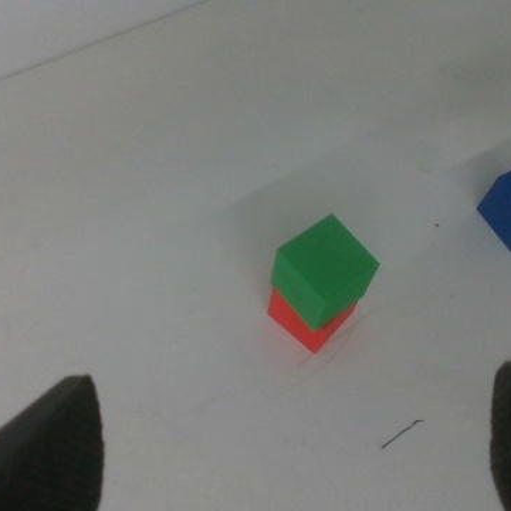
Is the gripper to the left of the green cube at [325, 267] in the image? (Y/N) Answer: Y.
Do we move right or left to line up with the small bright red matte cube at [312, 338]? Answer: right
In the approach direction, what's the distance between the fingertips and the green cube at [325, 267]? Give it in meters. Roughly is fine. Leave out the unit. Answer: 0.28
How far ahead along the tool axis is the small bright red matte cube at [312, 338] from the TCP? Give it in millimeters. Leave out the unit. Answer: 318
